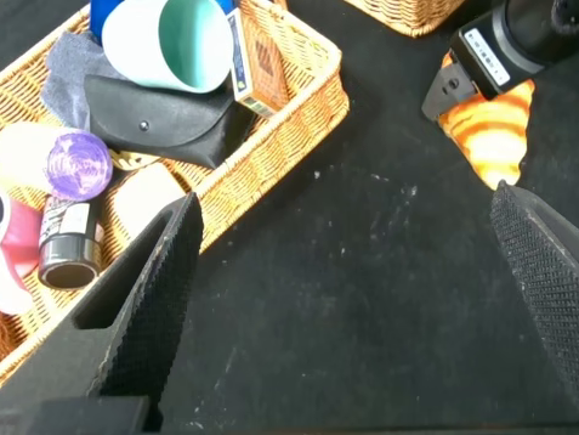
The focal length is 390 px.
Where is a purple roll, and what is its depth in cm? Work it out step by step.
Location: (78, 173)
Edges: (79, 131), (79, 201)
Size in the image = 201 - 131 = 70 px
Physical size ≈ 6.2 cm
Depth = focal length × physical size / size in the image = 390 × 6.2 / 70 = 34.5 cm
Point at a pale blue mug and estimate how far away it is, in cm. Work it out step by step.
Location: (186, 28)
Edges: (103, 44), (232, 44)
Size in the image = 232 - 103 = 129 px
Physical size ≈ 11.0 cm
Depth = focal length × physical size / size in the image = 390 × 11.0 / 129 = 33.3 cm
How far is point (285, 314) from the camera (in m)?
0.324
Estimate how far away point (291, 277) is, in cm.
33.5
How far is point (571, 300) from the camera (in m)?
0.084
